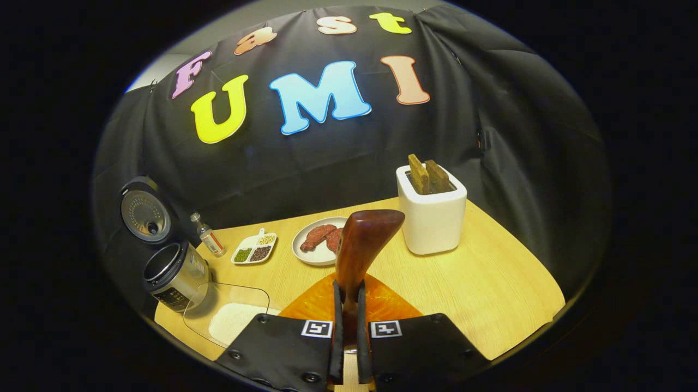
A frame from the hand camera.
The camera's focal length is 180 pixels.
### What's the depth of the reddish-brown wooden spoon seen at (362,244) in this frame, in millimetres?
90mm from the camera.

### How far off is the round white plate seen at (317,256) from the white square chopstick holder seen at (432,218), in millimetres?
Best guess: 307mm.

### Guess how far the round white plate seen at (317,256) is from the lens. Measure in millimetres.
Its depth is about 437mm.

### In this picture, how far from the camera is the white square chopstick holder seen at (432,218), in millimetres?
About 289mm.

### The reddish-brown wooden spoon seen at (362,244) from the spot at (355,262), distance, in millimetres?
16mm or so.

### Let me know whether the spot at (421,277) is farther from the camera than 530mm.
Nope

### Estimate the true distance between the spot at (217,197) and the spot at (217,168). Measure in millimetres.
It comes to 166mm.

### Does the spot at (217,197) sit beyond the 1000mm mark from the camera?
Nope

